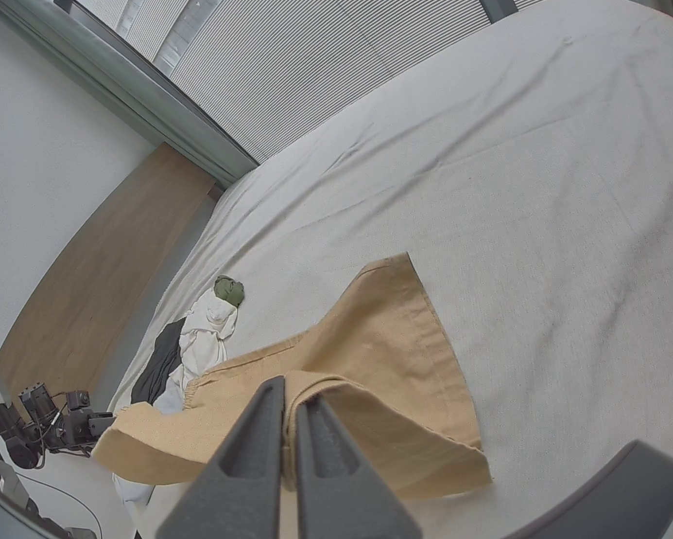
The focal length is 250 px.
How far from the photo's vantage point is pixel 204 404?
0.365 m

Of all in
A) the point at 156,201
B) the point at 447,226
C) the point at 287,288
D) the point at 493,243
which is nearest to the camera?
the point at 493,243

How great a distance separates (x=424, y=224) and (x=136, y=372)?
3.119 ft

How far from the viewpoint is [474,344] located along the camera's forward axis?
23.4 cm

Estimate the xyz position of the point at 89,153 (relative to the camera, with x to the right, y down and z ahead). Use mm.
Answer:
(-1198, -564, 781)

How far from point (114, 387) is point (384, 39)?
1.732 metres

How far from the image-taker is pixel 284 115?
1071mm

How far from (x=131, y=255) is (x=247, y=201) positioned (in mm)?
576

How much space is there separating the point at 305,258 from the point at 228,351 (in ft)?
0.809

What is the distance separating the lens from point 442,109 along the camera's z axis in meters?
0.471

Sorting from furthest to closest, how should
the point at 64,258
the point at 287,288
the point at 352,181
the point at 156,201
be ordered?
the point at 156,201
the point at 64,258
the point at 352,181
the point at 287,288

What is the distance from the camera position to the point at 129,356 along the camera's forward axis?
0.772 metres

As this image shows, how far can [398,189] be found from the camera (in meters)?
0.425

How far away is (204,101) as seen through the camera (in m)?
1.022

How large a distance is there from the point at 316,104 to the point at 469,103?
2.651 ft

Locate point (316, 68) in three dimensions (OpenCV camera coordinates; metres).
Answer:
(-0.054, -0.853, 0.886)

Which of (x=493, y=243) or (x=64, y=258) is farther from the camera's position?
(x=64, y=258)

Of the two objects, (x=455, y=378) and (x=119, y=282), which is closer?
(x=455, y=378)

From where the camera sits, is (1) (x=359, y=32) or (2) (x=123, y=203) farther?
(2) (x=123, y=203)

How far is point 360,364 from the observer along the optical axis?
27.2cm

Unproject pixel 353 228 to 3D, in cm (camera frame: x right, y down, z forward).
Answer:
(3.1, -7.1, 44.2)

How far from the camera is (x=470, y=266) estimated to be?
0.280 meters

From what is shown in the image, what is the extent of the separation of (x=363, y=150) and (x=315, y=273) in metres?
0.346
